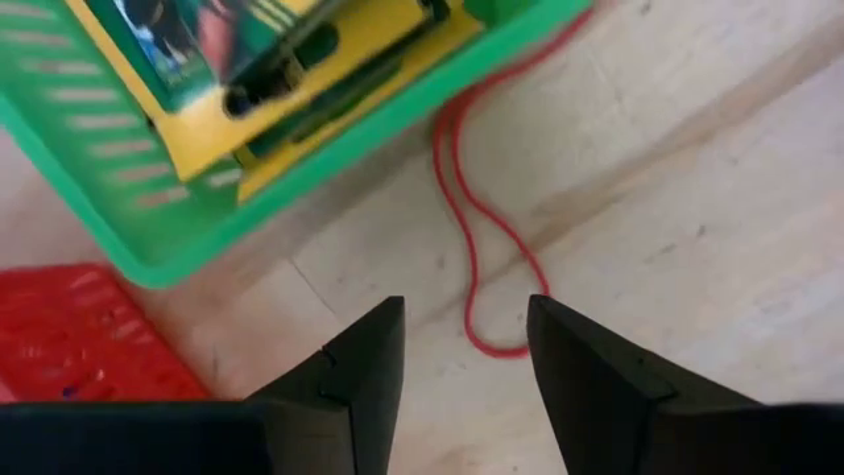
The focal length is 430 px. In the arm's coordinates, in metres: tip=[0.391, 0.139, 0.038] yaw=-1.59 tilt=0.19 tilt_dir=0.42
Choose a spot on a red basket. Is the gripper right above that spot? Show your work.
Red basket: pixel (86, 351)
Where the gripper would land: (464, 275)
Gap right in the image: about -0.115 m
Gap up in the image: about -0.020 m
Image right, in the arm's axes = (cos(yaw), sin(yaw)) = (cos(-1.59), sin(-1.59)) = (-0.019, -1.000)
Image up, in the arm's axes = (-sin(yaw), cos(yaw)) = (1.000, -0.019)
Move = gap right * image right + gap up * image up = -0.115 * (-0.019, -1.000) + (-0.020) * (1.000, -0.019) = (-0.018, 0.115) m
New position = tip + move = (0.391, 0.139) + (-0.018, 0.115) = (0.373, 0.254) m
Length of the move = sqrt((-0.018)^2 + 0.115^2) = 0.116 m
Lined up (within 0.02 m)? 0.116 >= 0.02, so no
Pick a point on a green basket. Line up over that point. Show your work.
Green basket: pixel (165, 223)
Where the gripper would land: (464, 275)
Gap right in the image: about -0.068 m
Gap up in the image: about 0.024 m
Image right, in the arm's axes = (cos(yaw), sin(yaw)) = (cos(-1.59), sin(-1.59)) = (-0.019, -1.000)
Image up, in the arm's axes = (-sin(yaw), cos(yaw)) = (1.000, -0.019)
Move = gap right * image right + gap up * image up = -0.068 * (-0.019, -1.000) + 0.024 * (1.000, -0.019) = (0.025, 0.068) m
New position = tip + move = (0.391, 0.139) + (0.025, 0.068) = (0.416, 0.207) m
Length of the move = sqrt(0.025^2 + 0.068^2) = 0.072 m
Already lined up (within 0.02 m)? 0.072 >= 0.02, so no
